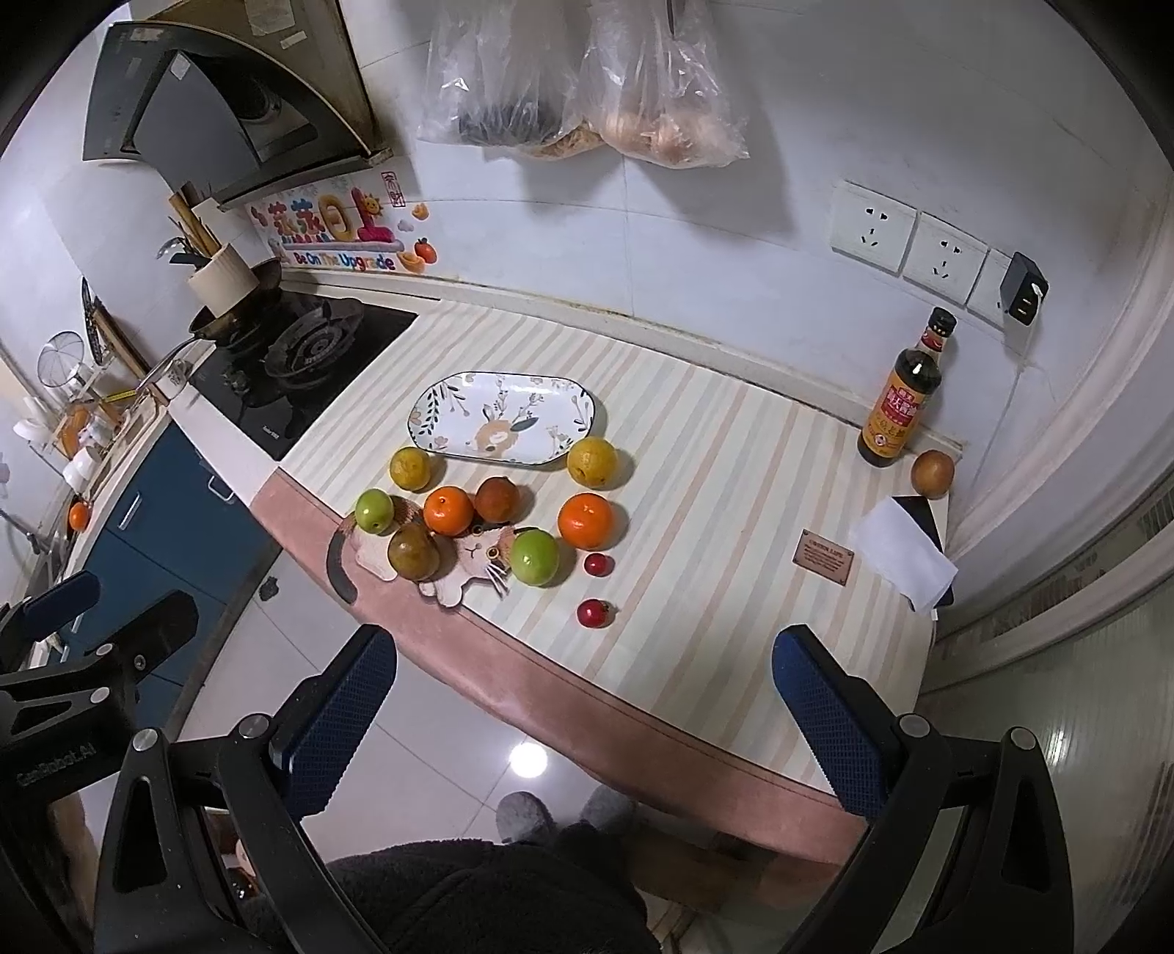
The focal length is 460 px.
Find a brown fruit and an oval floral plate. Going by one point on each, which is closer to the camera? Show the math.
Brown fruit: pixel (495, 501), depth ≈ 52.7 cm
Oval floral plate: pixel (483, 415), depth ≈ 65.3 cm
Compare the depths: 52.7 < 65.3
Closer to the camera: brown fruit
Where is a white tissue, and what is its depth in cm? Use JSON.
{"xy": [890, 541], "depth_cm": 47.7}
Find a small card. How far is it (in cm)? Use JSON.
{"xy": [817, 555], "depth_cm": 49.5}
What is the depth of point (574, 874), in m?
0.339
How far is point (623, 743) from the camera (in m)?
0.414
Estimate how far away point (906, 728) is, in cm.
6.4
